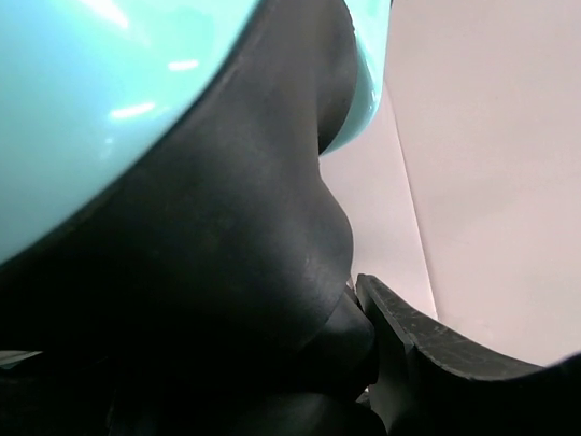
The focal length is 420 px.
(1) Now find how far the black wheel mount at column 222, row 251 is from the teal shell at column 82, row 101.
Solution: 3.0 centimetres
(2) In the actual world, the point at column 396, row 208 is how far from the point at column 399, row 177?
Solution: It comes to 5.0 centimetres.
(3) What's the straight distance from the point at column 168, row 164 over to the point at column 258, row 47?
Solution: Looks like 2.3 centimetres.
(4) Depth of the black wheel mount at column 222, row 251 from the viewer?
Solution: The camera is 7.1 centimetres from the black wheel mount at column 222, row 251.
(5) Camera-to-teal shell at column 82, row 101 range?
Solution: Looks like 5.6 centimetres.
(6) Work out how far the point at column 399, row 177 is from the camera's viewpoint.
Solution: The depth is 63.0 centimetres.
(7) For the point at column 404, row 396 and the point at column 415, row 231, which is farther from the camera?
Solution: The point at column 415, row 231.
